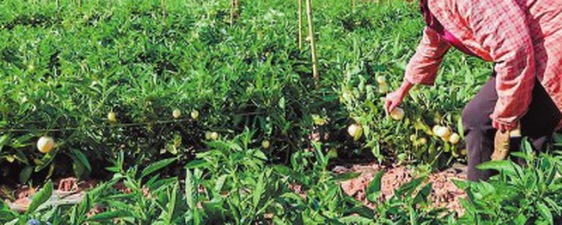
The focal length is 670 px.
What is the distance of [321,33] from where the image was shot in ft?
17.5

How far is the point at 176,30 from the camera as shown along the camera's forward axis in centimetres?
605

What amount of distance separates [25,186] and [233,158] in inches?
62.5

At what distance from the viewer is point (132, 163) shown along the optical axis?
3247mm

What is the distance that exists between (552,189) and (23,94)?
85.0 inches

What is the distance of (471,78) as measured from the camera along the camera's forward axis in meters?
3.29

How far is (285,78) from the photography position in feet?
11.2

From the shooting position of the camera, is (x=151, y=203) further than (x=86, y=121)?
No

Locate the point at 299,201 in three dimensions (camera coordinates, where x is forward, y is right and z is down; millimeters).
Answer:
(1759, 49, 232)

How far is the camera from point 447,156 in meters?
3.38

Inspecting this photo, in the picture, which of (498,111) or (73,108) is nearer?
(498,111)

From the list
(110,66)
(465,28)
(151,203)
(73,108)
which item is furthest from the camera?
(110,66)

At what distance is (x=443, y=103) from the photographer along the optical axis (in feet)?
10.3

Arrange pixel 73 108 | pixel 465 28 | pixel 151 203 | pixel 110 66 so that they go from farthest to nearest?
pixel 110 66, pixel 73 108, pixel 465 28, pixel 151 203

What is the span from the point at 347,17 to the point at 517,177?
6.29m

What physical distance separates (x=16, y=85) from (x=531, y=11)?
214 cm

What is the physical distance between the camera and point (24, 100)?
112 inches

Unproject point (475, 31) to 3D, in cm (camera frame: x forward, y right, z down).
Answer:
(213, 61, -26)

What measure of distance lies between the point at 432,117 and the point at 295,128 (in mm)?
734

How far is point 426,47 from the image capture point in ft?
8.65

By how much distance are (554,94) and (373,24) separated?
5.73 metres

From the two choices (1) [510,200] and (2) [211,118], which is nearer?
(1) [510,200]

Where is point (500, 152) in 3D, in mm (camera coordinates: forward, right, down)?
(2418, 780, 141)
